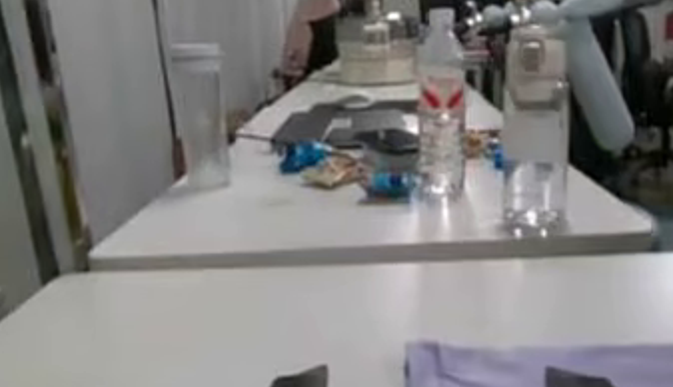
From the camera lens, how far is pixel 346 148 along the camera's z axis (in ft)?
3.854

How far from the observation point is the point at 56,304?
567mm

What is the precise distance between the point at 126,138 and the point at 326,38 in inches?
103.23

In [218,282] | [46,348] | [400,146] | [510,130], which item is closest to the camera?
[46,348]

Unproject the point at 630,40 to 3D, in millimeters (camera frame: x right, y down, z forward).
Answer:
(1725, -895, 3763)

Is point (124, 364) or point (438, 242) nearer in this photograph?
point (124, 364)

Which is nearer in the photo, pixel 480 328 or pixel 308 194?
pixel 480 328

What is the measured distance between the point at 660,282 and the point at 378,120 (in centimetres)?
91.2

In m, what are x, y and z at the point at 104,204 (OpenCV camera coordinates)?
(-0.836, 0.044, 2.482)

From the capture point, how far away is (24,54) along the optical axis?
1.998 metres

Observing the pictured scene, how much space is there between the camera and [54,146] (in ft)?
2.396

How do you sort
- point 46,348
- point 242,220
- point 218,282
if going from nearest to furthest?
point 46,348 → point 218,282 → point 242,220

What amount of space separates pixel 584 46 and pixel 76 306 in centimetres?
197.7

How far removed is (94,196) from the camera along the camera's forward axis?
241.6 centimetres

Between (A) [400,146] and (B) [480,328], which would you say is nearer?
(B) [480,328]

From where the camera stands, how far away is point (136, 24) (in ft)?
9.394

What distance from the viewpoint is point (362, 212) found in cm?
77.6

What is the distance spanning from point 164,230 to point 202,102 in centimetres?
22.6

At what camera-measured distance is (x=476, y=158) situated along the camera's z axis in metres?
1.018

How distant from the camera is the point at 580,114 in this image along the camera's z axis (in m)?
2.264

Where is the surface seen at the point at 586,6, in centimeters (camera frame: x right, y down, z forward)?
(75.3, -56.0, 194.8)

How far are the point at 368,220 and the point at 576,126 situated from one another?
6.014 feet

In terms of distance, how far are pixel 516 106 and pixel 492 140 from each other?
0.394 m
